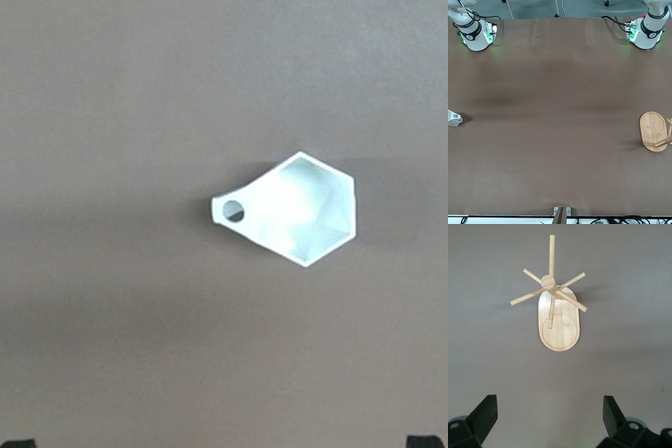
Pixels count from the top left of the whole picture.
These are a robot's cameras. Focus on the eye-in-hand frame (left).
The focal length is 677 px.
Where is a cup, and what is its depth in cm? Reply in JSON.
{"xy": [297, 208], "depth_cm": 56.3}
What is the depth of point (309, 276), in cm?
61.5
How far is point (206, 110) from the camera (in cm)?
59.2
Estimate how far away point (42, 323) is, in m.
0.62
